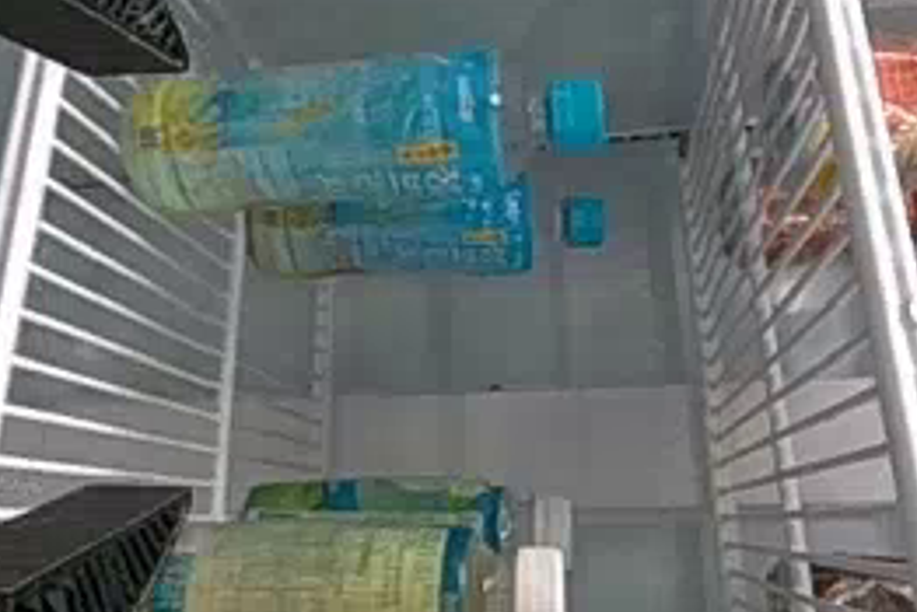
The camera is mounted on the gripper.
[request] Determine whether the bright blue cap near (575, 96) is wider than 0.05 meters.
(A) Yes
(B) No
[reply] (B) No
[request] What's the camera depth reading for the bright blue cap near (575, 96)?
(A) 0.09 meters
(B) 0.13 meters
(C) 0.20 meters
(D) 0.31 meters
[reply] (D) 0.31 meters
